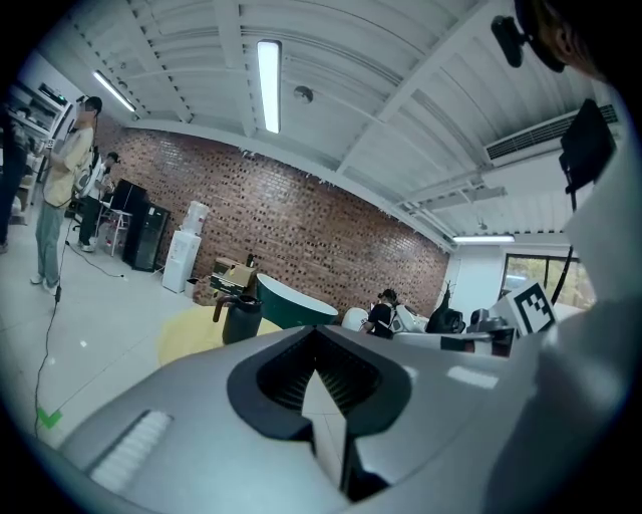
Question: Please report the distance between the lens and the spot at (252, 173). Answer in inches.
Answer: 85.1

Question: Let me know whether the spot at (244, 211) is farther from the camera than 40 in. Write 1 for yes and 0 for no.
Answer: 1

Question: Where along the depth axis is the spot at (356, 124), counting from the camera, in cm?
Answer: 156.2

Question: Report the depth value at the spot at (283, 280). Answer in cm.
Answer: 236.9

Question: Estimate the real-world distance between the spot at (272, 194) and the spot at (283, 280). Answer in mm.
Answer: 1392

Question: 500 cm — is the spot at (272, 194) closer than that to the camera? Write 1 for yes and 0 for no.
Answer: 1

